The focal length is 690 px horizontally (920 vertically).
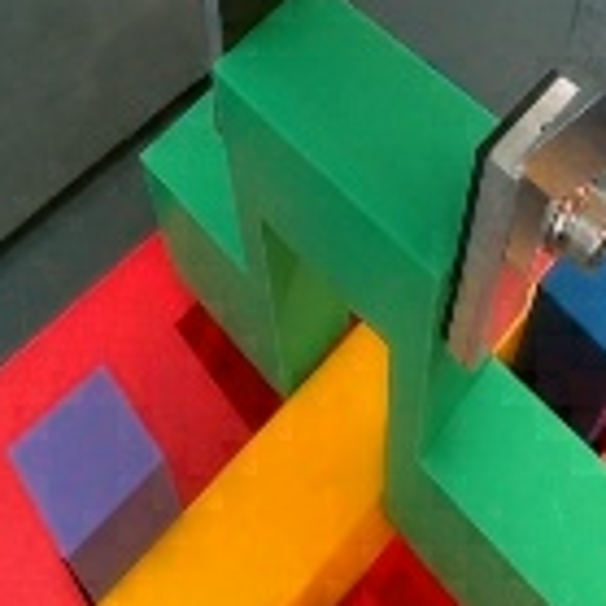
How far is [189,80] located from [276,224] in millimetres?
238

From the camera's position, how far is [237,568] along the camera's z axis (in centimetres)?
18.8

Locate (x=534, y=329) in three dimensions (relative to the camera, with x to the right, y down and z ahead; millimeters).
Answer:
(71, 6, 209)

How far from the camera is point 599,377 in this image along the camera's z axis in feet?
0.632

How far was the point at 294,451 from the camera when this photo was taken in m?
0.203

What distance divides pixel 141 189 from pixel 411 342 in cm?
25.0

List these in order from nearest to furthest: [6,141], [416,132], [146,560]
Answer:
[416,132]
[146,560]
[6,141]

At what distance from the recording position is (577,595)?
0.157 metres

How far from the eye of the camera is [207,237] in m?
0.213

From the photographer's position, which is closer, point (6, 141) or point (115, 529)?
point (115, 529)

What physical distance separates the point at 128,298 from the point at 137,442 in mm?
96

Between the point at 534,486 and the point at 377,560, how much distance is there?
3.03 inches

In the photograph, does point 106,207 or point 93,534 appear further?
point 106,207

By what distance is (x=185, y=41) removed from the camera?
0.383 m

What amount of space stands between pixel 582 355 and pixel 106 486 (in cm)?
13.4

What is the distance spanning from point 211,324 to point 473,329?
16.9 cm

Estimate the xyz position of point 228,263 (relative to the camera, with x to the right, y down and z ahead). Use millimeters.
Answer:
(-23, -9, 211)

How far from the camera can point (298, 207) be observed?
0.155 m

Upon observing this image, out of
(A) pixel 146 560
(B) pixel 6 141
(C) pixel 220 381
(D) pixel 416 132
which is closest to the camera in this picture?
(D) pixel 416 132

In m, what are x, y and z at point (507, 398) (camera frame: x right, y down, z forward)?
(0.055, 0.019, 0.180)

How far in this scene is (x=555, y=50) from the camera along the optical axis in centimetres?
40.3

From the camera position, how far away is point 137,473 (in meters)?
0.173

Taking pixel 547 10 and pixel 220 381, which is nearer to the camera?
pixel 220 381
